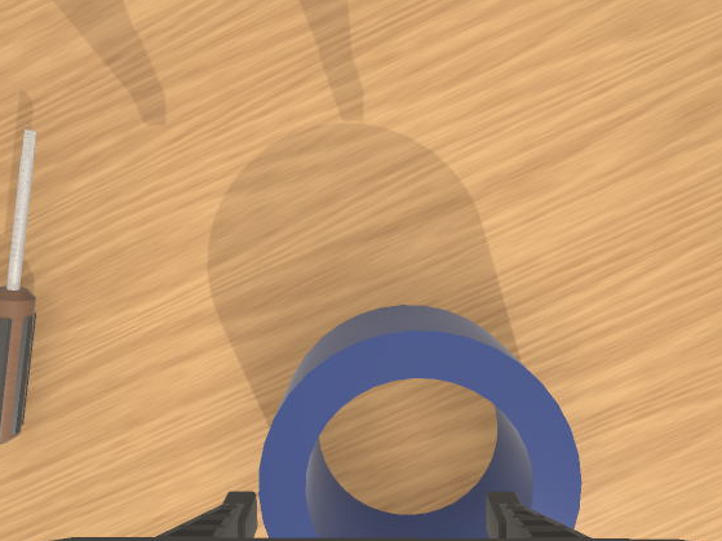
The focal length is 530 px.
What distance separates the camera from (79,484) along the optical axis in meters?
0.23

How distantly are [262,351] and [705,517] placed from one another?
20.2cm

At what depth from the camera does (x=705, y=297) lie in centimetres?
21.7

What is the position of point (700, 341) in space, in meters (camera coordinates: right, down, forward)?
(0.140, 0.029, 0.219)

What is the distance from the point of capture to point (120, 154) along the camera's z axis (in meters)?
0.21

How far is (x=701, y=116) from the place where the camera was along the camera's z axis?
0.687 ft

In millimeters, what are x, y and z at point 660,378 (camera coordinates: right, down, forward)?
(125, 45, 221)

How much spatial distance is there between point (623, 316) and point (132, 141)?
0.21 m

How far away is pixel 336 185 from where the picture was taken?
0.21 m

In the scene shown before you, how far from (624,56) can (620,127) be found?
27 mm

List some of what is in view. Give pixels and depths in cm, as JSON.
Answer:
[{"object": "screwdriver", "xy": [7, 333], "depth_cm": 20.4}]

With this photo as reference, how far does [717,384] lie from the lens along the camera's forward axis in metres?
0.22

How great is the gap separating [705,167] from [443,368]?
0.14 m

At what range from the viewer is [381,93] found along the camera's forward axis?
8.25 inches

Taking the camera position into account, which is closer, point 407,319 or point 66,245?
point 407,319

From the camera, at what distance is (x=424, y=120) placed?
21.1cm

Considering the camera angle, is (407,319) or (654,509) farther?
(654,509)

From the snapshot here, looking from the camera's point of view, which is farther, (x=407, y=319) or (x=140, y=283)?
(x=140, y=283)
